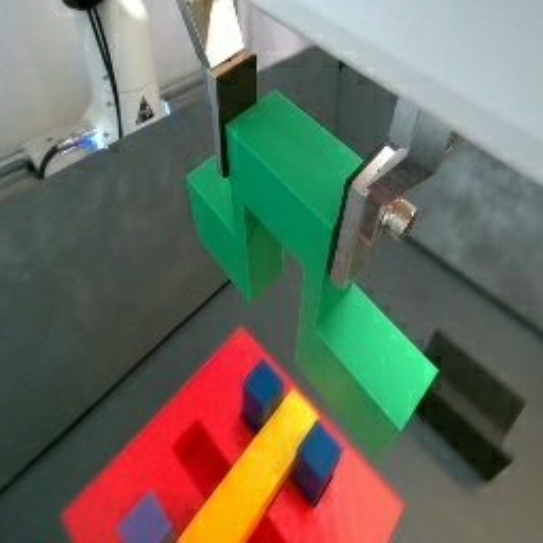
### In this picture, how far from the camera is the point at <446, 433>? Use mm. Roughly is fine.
It's roughly 408 mm from the lens.

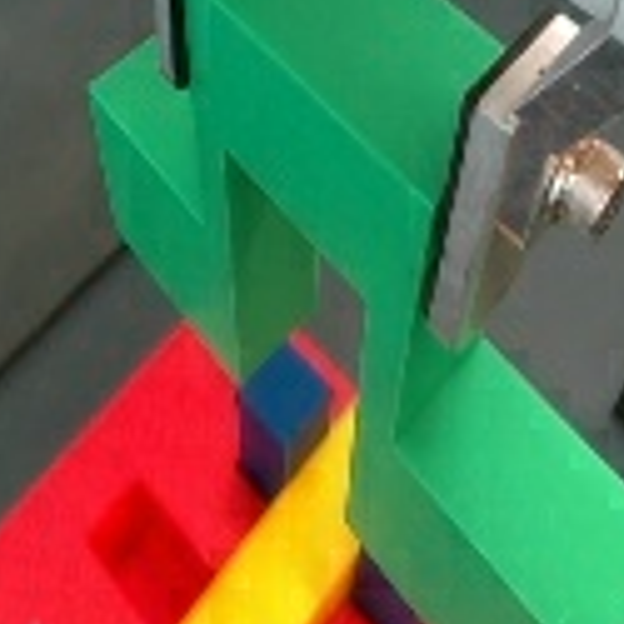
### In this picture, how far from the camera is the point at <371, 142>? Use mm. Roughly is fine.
It's roughly 138 mm from the lens.

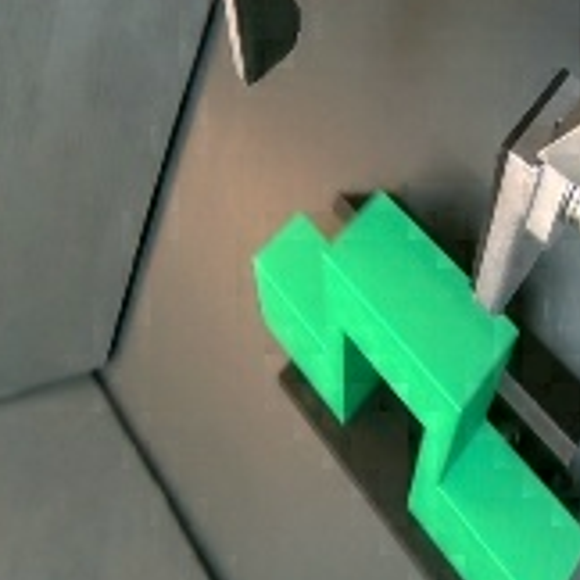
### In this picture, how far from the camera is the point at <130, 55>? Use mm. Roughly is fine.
It's roughly 345 mm from the lens.

